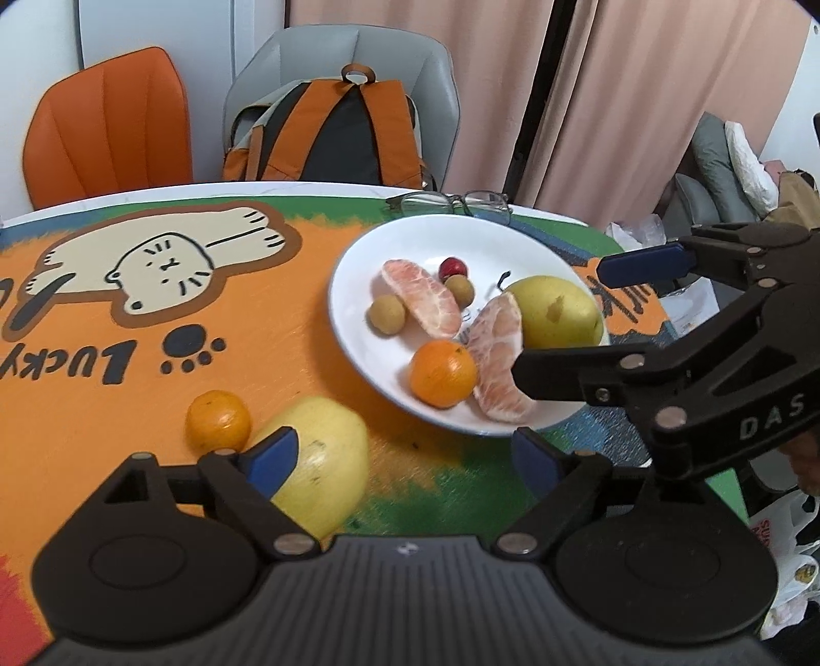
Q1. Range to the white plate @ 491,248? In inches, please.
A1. about 13 in

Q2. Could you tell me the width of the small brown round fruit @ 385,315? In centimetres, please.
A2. about 3 cm

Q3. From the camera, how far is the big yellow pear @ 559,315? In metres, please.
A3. about 0.23 m

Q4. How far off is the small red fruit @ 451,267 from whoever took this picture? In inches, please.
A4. about 12 in

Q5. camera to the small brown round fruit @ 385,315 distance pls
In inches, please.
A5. about 10 in

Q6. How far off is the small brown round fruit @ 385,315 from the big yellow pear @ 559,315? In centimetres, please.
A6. about 12 cm

